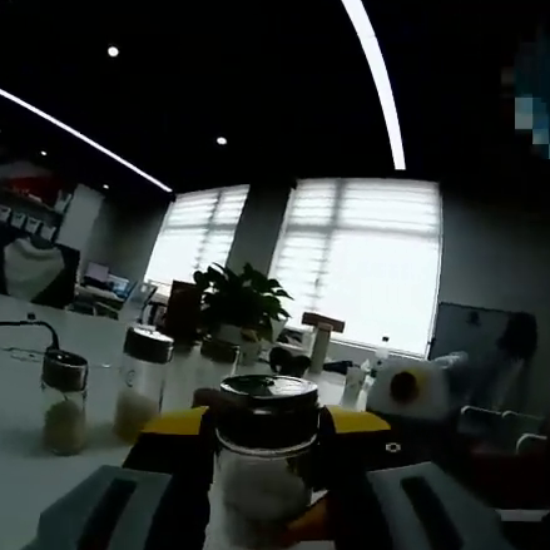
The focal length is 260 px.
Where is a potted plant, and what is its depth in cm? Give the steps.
Pixel: (242, 307)
Edges: (201, 271), (275, 335)
Span in pixels = sqrt((275 - 201)^2 + (335 - 271)^2) = 98 px
Physical span: about 39.3 cm
Depth = focal length * physical span / span in pixels = 260 * 39.3 / 98 = 104.3 cm
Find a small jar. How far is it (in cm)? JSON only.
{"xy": [148, 347], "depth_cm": 24.1}
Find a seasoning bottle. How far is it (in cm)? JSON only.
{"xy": [267, 429], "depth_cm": 9.3}
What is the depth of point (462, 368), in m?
0.164
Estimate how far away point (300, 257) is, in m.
2.787
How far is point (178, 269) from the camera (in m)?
3.671
